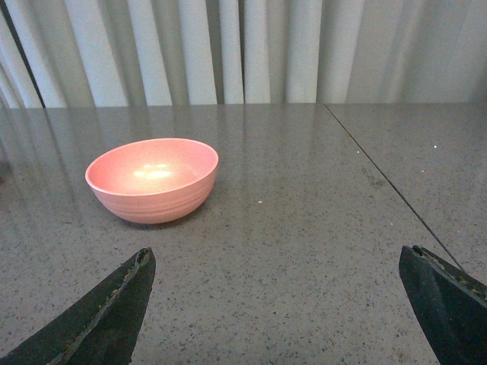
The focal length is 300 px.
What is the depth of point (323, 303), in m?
0.232
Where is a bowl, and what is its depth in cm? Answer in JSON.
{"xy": [151, 180], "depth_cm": 38.6}
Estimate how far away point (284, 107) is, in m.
0.693
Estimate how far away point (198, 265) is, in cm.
27.1
